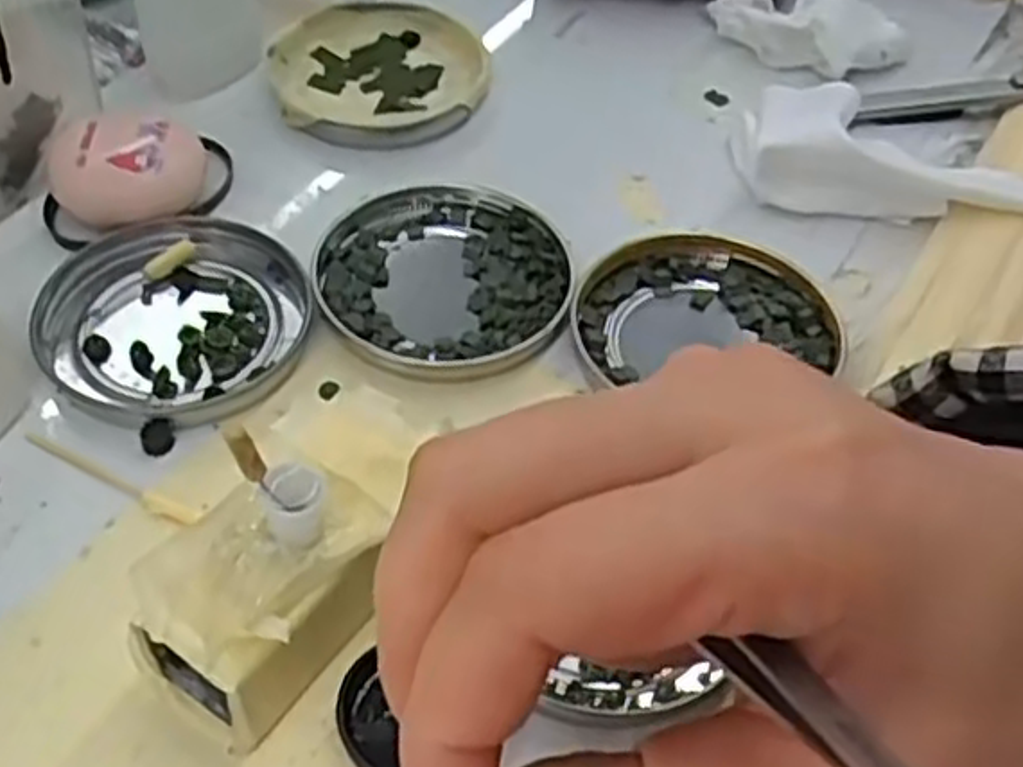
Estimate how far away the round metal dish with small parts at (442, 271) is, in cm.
34.4
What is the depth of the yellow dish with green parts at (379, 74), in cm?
41.0
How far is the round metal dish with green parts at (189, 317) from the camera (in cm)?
33.1
